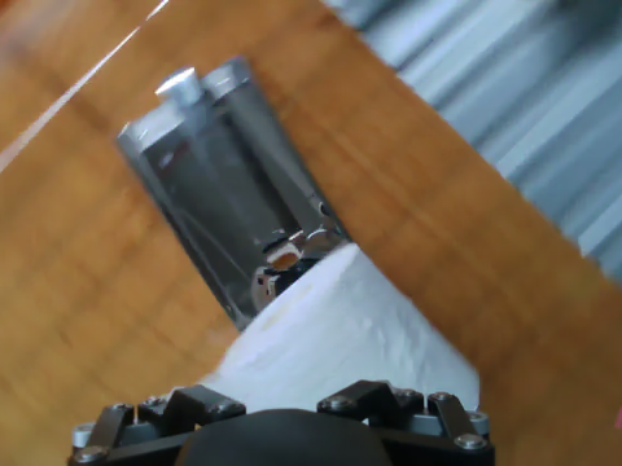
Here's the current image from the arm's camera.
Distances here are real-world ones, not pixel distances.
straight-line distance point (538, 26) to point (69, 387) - 423 millimetres
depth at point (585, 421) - 417 millimetres
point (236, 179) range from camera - 414 millimetres
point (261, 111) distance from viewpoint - 415 millimetres
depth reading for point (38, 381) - 413 millimetres
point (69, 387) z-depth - 413 millimetres
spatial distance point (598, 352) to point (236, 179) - 281 millimetres
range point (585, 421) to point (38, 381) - 385 millimetres
